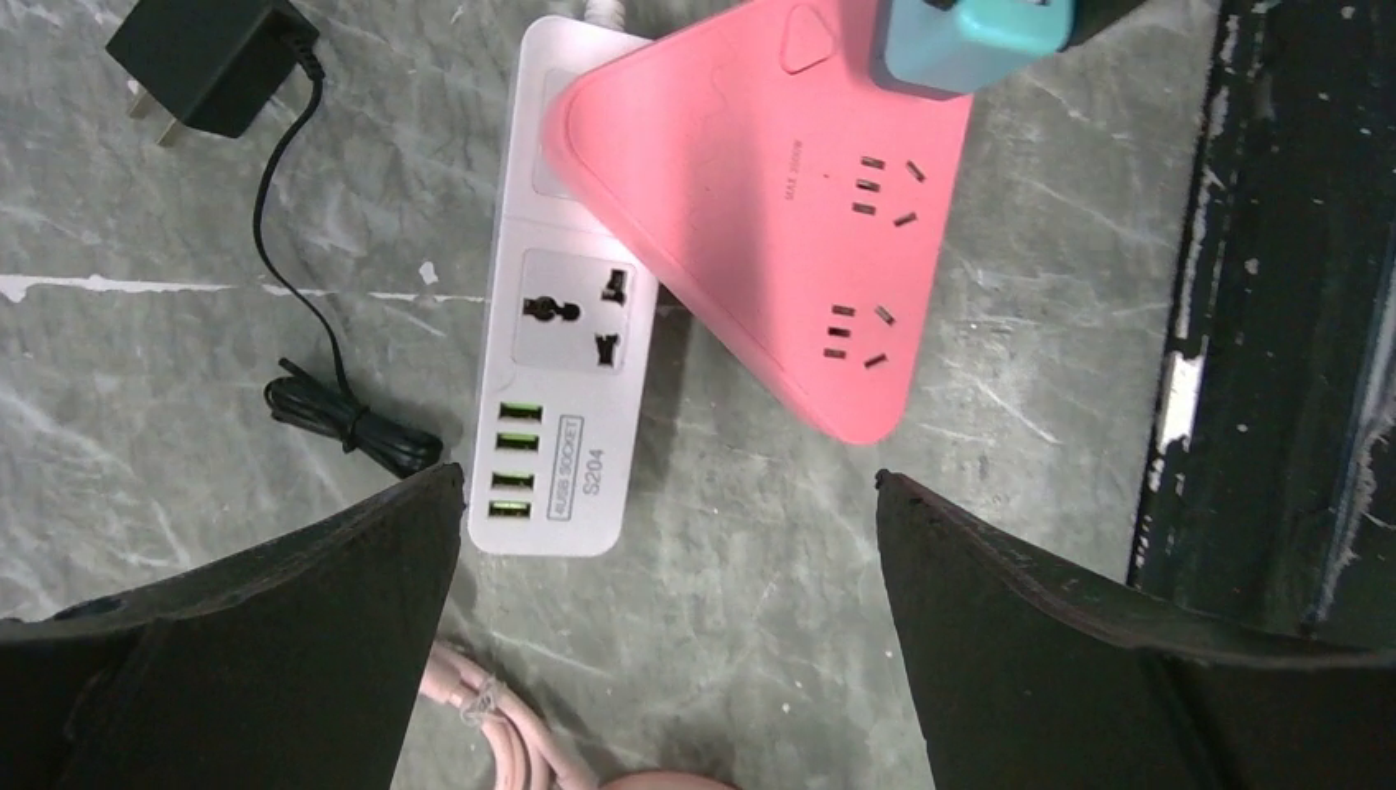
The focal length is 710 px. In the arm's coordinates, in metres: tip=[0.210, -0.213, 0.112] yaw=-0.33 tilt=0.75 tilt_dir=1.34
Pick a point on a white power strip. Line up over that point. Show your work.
White power strip: pixel (568, 325)
Spot straight below the gripper: (706, 407)
Gap right in the picture ≈ -0.038 m
Gap up in the picture ≈ 0.030 m
Picture right, in the arm's axes = (cos(yaw), sin(yaw)) = (cos(-0.33), sin(-0.33)) = (0.946, -0.324)
Picture up, in the arm's axes = (-sin(yaw), cos(yaw)) = (0.324, 0.946)
Move = gap right × picture right + gap up × picture up = -0.038 × (0.946, -0.324) + 0.030 × (0.324, 0.946) = (-0.026, 0.041) m
Target = tip + move = (0.210, -0.213) + (-0.026, 0.041) = (0.184, -0.172) m
Length of the move = √((-0.026)² + 0.041²) = 0.049 m
Lined up before the move (within 0.02 m)? 0.049 ≥ 0.02, so no
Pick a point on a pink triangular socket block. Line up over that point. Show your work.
Pink triangular socket block: pixel (763, 173)
Spot straight below the gripper: (706, 407)
Gap right in the picture ≈ 0.019 m
Gap up in the picture ≈ 0.072 m
Picture right, in the arm's axes = (cos(yaw), sin(yaw)) = (cos(-0.33), sin(-0.33)) = (0.946, -0.324)
Picture up, in the arm's axes = (-sin(yaw), cos(yaw)) = (0.324, 0.946)
Move = gap right × picture right + gap up × picture up = 0.019 × (0.946, -0.324) + 0.072 × (0.324, 0.946) = (0.041, 0.062) m
Target = tip + move = (0.210, -0.213) + (0.041, 0.062) = (0.251, -0.151) m
Length of the move = √(0.041² + 0.062²) = 0.074 m
Lined up before the move (within 0.02 m)? 0.074 ≥ 0.02, so no
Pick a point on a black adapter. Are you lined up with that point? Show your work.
Black adapter: pixel (206, 50)
Spot straight below the gripper: (706, 407)
Gap right in the picture ≈ -0.154 m
Gap up in the picture ≈ 0.114 m
Picture right, in the arm's axes = (cos(yaw), sin(yaw)) = (cos(-0.33), sin(-0.33)) = (0.946, -0.324)
Picture up, in the arm's axes = (-sin(yaw), cos(yaw)) = (0.324, 0.946)
Move = gap right × picture right + gap up × picture up = -0.154 × (0.946, -0.324) + 0.114 × (0.324, 0.946) = (-0.109, 0.158) m
Target = tip + move = (0.210, -0.213) + (-0.109, 0.158) = (0.101, -0.055) m
Length of the move = √((-0.109)² + 0.158²) = 0.192 m
Lined up (within 0.02 m)? 0.192 ≥ 0.02, so no
